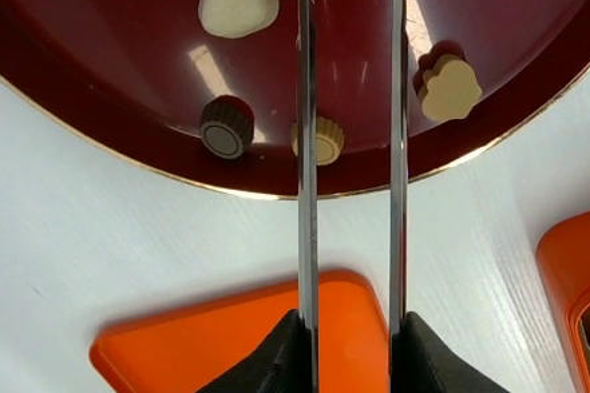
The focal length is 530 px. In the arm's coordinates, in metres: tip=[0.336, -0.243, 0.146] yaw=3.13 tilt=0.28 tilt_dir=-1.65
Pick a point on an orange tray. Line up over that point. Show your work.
Orange tray: pixel (155, 360)
Spot straight below the gripper: (349, 149)
Gap right in the image ~ -0.129 m
Gap up in the image ~ -0.151 m
Image right, in the arm's axes = (cos(yaw), sin(yaw)) = (cos(3.13), sin(3.13)) = (-1.000, 0.012)
Image up, in the arm's axes = (-sin(yaw), cos(yaw)) = (-0.012, -1.000)
Move = gap right * image right + gap up * image up = -0.129 * (-1.000, 0.012) + (-0.151) * (-0.012, -1.000) = (0.131, 0.149) m
New position = tip + move = (0.336, -0.243) + (0.131, 0.149) = (0.467, -0.094) m
Length of the move = sqrt(0.131**2 + 0.149**2) = 0.198 m
Lined up already (within 0.02 m)? 0.198 >= 0.02, so no
